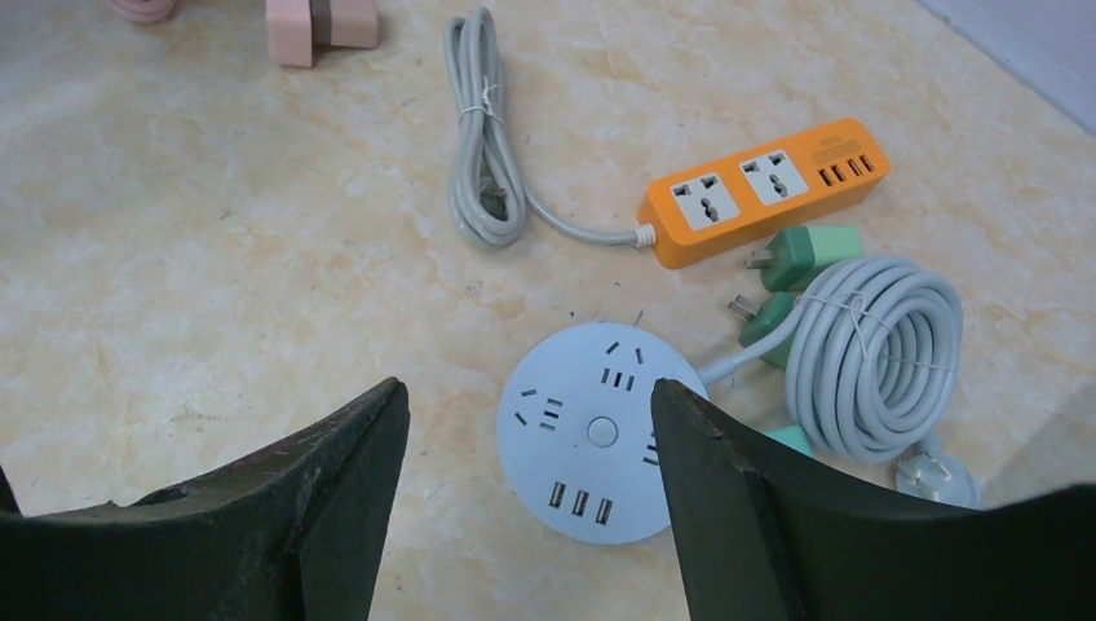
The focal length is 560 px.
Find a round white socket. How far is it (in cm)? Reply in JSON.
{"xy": [577, 436], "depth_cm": 27.7}
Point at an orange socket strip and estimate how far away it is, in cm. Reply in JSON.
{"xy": [728, 201], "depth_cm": 34.0}
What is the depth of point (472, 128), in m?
0.342
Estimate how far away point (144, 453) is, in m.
0.305
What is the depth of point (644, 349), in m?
0.275
